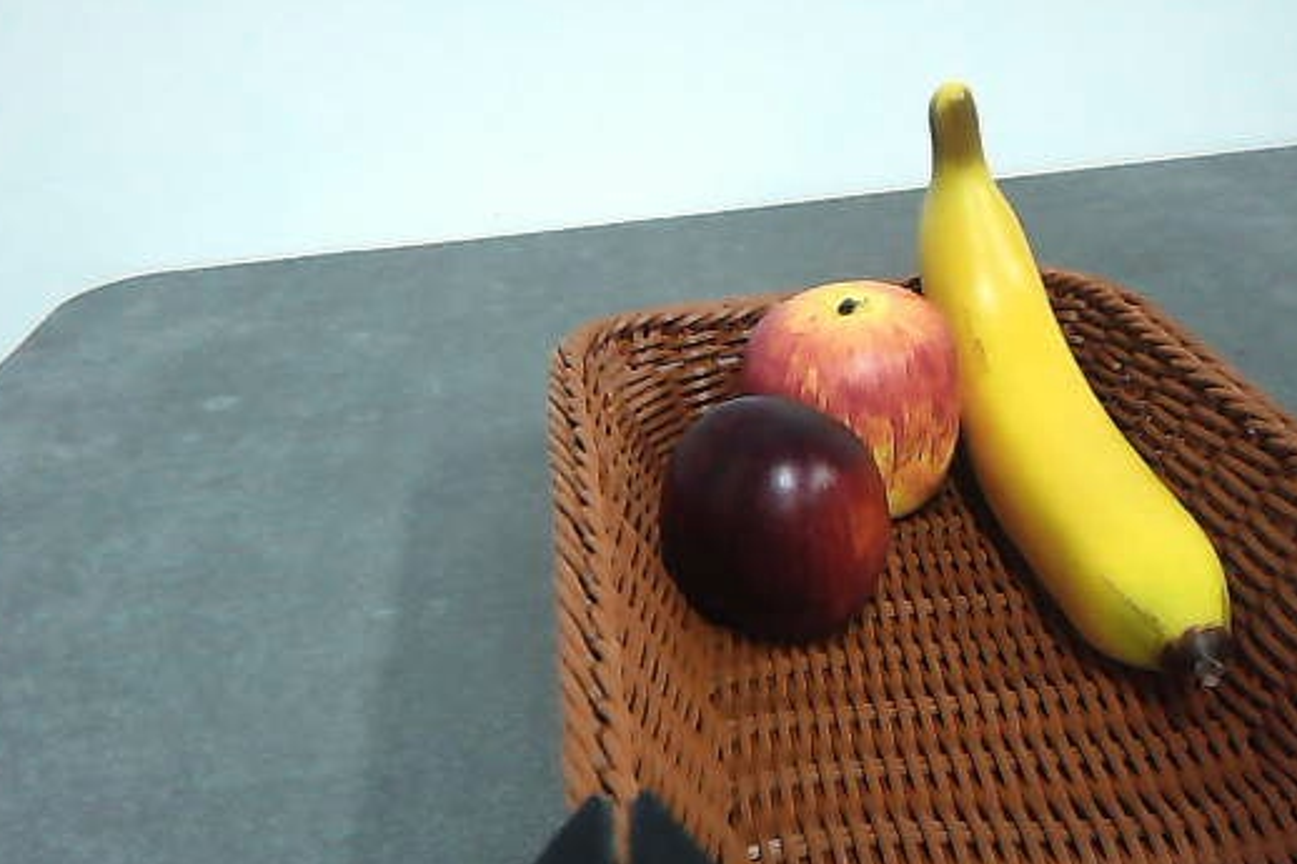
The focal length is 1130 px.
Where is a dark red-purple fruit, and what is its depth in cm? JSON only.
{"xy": [774, 519], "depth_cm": 29.6}
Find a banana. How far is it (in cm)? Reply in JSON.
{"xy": [1057, 429], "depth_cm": 33.2}
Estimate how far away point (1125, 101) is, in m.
0.713
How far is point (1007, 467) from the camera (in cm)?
33.9
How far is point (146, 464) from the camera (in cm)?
47.8
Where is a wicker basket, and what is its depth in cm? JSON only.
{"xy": [1005, 827], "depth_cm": 26.2}
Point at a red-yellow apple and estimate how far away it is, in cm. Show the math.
Position in the image: (870, 379)
Opposite edges: (783, 300), (955, 446)
Span in the image = sqrt((955 - 783)**2 + (446 - 300)**2) = 226 px
Actual span ~ 7.1 cm
Depth = focal length * actual span / span in the image = 1130 * 7.1 / 226 = 35.5 cm
